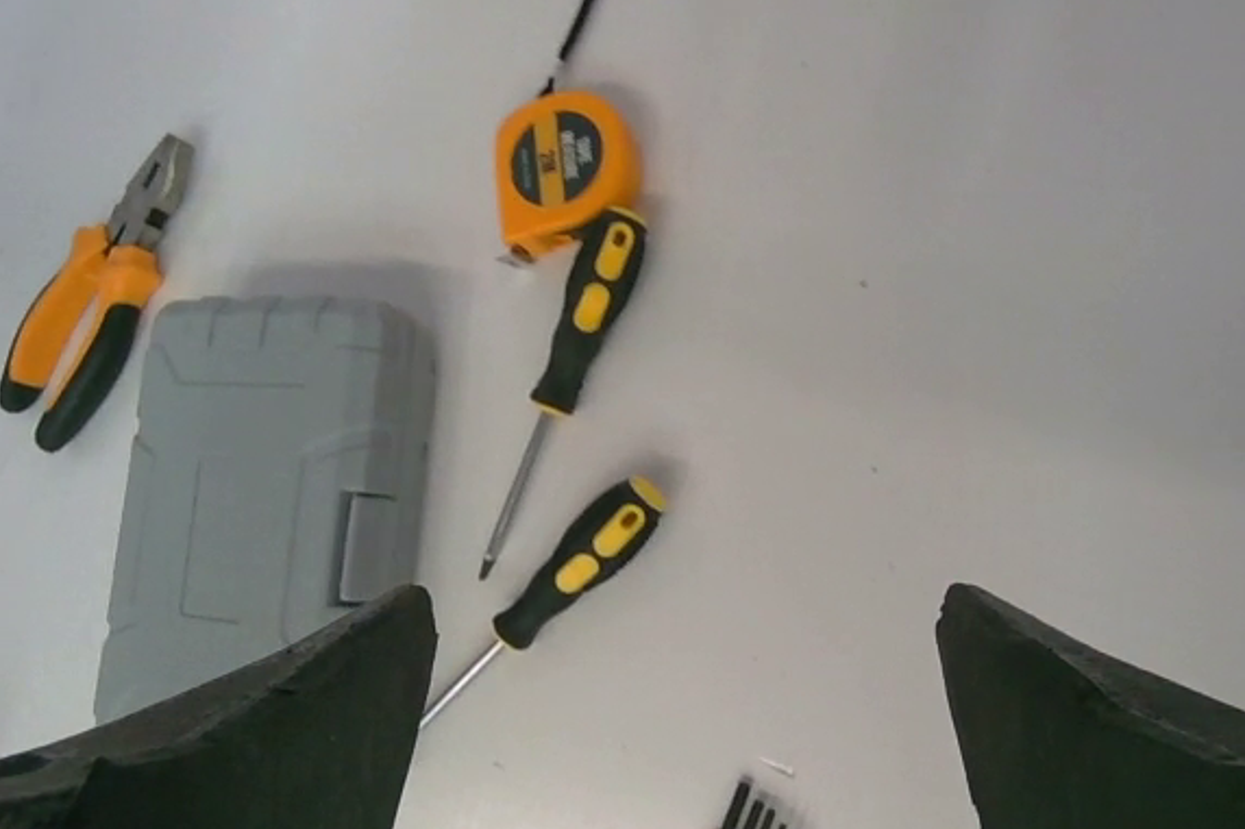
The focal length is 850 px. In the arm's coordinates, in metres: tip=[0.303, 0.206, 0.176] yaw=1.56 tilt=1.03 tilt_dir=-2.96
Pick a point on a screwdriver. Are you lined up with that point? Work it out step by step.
Screwdriver: pixel (608, 264)
Going straight down, the gripper lands at: (821, 599)
Error right in the image ≈ -0.076 m
Error up in the image ≈ 0.127 m
Image right, in the arm's axes = (cos(yaw), sin(yaw)) = (cos(1.56), sin(1.56)) = (0.011, 1.000)
Image up, in the arm's axes = (-sin(yaw), cos(yaw)) = (-1.000, 0.011)
Move = error right × image right + error up × image up = -0.076 × (0.011, 1.000) + 0.127 × (-1.000, 0.011) = (-0.128, -0.075) m
New position = tip + move = (0.303, 0.206) + (-0.128, -0.075) = (0.175, 0.131) m
Length of the move = √((-0.128)² + (-0.075)²) = 0.148 m
Lined up (within 0.02 m)? 0.148 ≥ 0.02, so no
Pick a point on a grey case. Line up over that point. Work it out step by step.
Grey case: pixel (279, 451)
Going straight down, the gripper lands at: (821, 599)
Error right in the image ≈ -0.202 m
Error up in the image ≈ 0.056 m
Image right, in the arm's axes = (cos(yaw), sin(yaw)) = (cos(1.56), sin(1.56)) = (0.011, 1.000)
Image up, in the arm's axes = (-sin(yaw), cos(yaw)) = (-1.000, 0.011)
Move = error right × image right + error up × image up = -0.202 × (0.011, 1.000) + 0.056 × (-1.000, 0.011) = (-0.058, -0.201) m
New position = tip + move = (0.303, 0.206) + (-0.058, -0.201) = (0.245, 0.005) m
Length of the move = √((-0.058)² + (-0.201)²) = 0.209 m
Lined up before the move (within 0.02 m)? 0.209 ≥ 0.02, so no
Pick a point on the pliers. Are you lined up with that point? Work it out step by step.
Pliers: pixel (109, 266)
Going straight down, the gripper lands at: (821, 599)
Error right in the image ≈ -0.332 m
Error up in the image ≈ 0.155 m
Image right, in the arm's axes = (cos(yaw), sin(yaw)) = (cos(1.56), sin(1.56)) = (0.011, 1.000)
Image up, in the arm's axes = (-sin(yaw), cos(yaw)) = (-1.000, 0.011)
Move = error right × image right + error up × image up = -0.332 × (0.011, 1.000) + 0.155 × (-1.000, 0.011) = (-0.159, -0.330) m
New position = tip + move = (0.303, 0.206) + (-0.159, -0.330) = (0.144, -0.124) m
Length of the move = √((-0.159)² + (-0.330)²) = 0.366 m
Lined up (within 0.02 m)? 0.366 ≥ 0.02, so no
